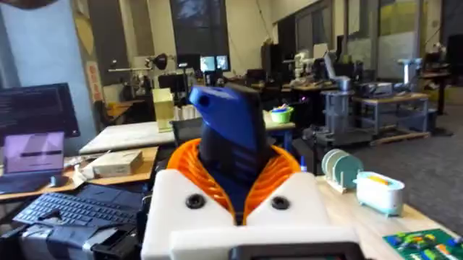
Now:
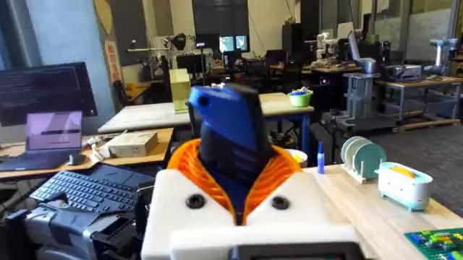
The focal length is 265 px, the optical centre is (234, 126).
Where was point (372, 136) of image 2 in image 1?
[350, 150]
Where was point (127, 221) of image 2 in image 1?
[125, 233]
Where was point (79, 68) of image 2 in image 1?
[62, 89]
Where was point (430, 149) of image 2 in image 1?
[405, 160]
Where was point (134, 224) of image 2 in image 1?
[133, 234]
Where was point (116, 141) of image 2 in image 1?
[100, 161]
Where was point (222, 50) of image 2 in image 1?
[203, 70]
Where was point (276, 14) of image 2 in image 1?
[255, 36]
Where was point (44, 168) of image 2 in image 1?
[24, 191]
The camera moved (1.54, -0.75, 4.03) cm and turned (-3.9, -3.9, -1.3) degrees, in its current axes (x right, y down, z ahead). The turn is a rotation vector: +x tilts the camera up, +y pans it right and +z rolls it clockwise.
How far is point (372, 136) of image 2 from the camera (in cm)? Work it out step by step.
Match in image 1: (350, 150)
Lens distortion: small
Corrected for the turn = (350, 150) rotated by (3.9, 3.9, 1.3) degrees = (371, 135)
Parallax in x = 371 - 372 = -1 px, too small to triangulate
Depth ≈ 317.9 cm
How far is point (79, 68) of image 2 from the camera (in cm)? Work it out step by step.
Match in image 1: (62, 89)
Lens distortion: small
Corrected for the turn = (62, 89) rotated by (3.9, 3.9, 1.3) degrees = (86, 69)
Parallax in x = 86 - 79 = 7 px, too small to triangulate
Depth ≈ 162.6 cm
